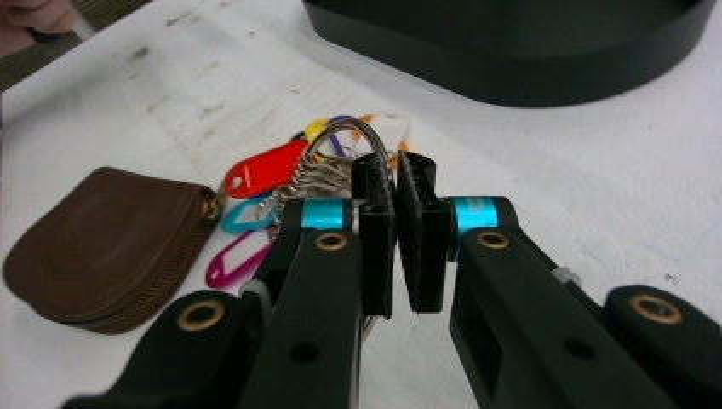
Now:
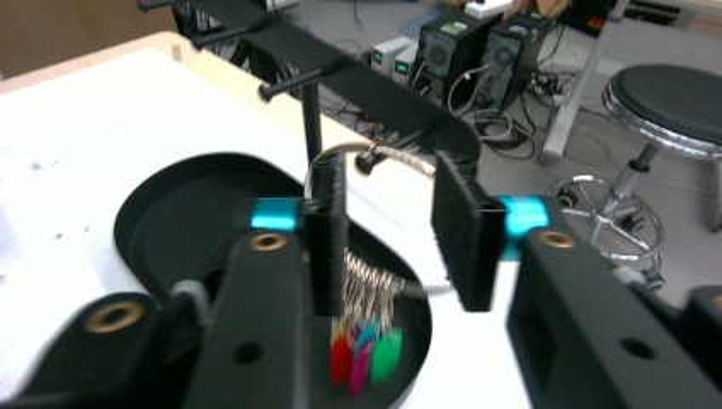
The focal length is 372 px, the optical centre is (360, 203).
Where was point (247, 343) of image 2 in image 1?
on the gripper
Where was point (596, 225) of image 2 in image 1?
out of view
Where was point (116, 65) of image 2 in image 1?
out of view
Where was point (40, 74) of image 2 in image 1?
out of view
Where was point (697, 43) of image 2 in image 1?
out of view
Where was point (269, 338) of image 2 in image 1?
on the gripper
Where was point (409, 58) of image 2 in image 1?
out of view
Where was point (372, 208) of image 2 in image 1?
out of view
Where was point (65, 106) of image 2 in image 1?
out of view
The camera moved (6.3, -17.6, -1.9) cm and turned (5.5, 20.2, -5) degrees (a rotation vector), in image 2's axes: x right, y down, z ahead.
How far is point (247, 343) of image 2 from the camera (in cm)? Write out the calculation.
Match in image 1: it moves with the camera, so can't triangulate
Estimated depth: about 5.3 cm
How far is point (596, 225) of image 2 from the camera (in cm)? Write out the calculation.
Match in image 1: out of view, so can't triangulate
Estimated depth: about 109.6 cm
